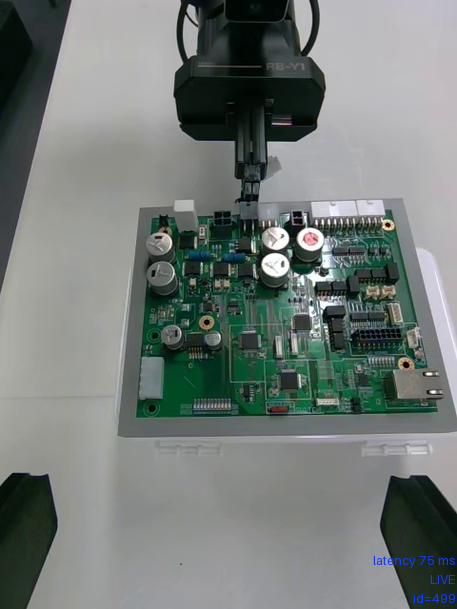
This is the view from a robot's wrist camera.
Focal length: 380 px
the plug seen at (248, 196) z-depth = 0.28 metres
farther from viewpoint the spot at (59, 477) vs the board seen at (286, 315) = The spot at (59, 477)
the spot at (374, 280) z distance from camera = 0.24 metres
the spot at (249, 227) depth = 0.26 metres
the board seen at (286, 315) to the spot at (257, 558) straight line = 0.23 metres
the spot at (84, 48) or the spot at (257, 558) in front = The spot at (257, 558)
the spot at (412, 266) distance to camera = 0.24 metres
